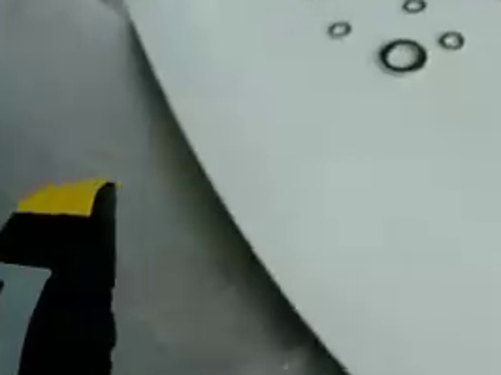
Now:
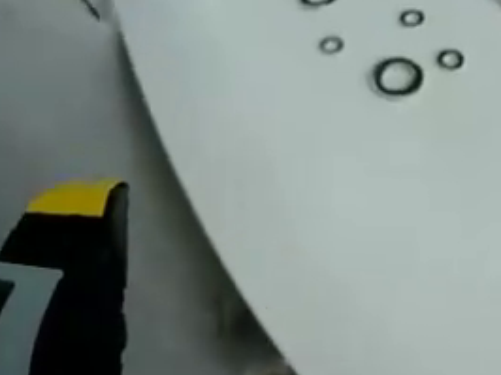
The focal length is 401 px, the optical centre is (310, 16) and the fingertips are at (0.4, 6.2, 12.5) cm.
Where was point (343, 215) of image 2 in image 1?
[356, 182]
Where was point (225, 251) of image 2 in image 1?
[241, 222]
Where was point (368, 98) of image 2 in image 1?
[375, 76]
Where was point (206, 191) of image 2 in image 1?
[222, 166]
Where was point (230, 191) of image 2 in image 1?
[246, 164]
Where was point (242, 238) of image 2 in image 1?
[260, 207]
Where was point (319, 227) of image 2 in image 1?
[333, 193]
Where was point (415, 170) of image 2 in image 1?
[422, 138]
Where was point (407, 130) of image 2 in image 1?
[413, 107]
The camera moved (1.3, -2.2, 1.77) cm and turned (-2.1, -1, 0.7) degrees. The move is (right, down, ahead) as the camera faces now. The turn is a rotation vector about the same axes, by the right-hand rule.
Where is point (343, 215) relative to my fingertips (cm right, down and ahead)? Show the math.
Match in image 1: (356, 182)
Lens distortion: too large to triangulate
Depth ≈ 19.8 cm
Right of the camera ≈ 1.8 cm
Down from the camera ≈ 10.8 cm
Offset = (right, down, depth) - fingertips = (1.8, 10.8, 19.8) - (0.4, 6.2, 12.5) = (1.4, 4.6, 7.3) cm
Between the fingers? no
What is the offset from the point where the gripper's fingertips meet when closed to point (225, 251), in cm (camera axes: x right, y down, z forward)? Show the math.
Match in image 1: (241, 222)
Lens distortion: too large to triangulate
Depth ≈ 19.3 cm
Right of the camera ≈ -4.8 cm
Down from the camera ≈ 13.2 cm
Offset = (right, down, depth) - fingertips = (-4.8, 13.2, 19.3) - (0.4, 6.2, 12.5) = (-5.2, 7.0, 6.8) cm
Between the fingers? no
